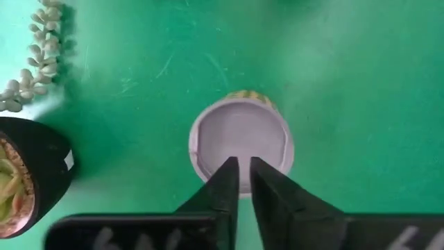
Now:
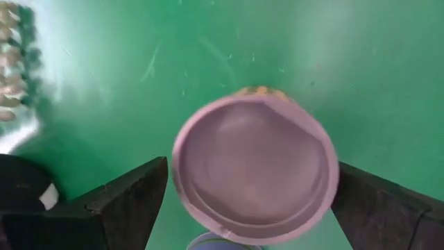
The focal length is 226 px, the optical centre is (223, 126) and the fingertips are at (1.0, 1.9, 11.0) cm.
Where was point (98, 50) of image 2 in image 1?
[124, 48]
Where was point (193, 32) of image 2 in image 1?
[201, 48]
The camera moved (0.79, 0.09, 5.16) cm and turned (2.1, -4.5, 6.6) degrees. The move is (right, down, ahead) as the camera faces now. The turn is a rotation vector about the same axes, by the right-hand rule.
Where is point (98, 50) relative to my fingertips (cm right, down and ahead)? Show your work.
Same point in image 1: (124, 48)
Lens distortion: small
Without the rotation = (124, 48) rotated by (-2.1, 4.5, -6.6) degrees = (138, 70)
Disparity in x = 138 - 98 = 40 px
Pixels from centre = 138 - 223 = -85 px
Depth = (focal length · move right - pixels from centre · move ahead) / disparity = (226 · 0.79 - (-85) · 5.16) / 40 = (178.54 - (-438.6)) / 40 = 617.14 / 40 = 15.4 cm
Right of the camera ≈ -8.7 cm
Down from the camera ≈ -5.3 cm
From the fingertips = (right, down, depth) - fingertips = (-8.7, -5.3, 15.4) - (1.0, 1.9, 11.0) = (-9.7, -7.2, 4.4) cm
Between the fingers? no
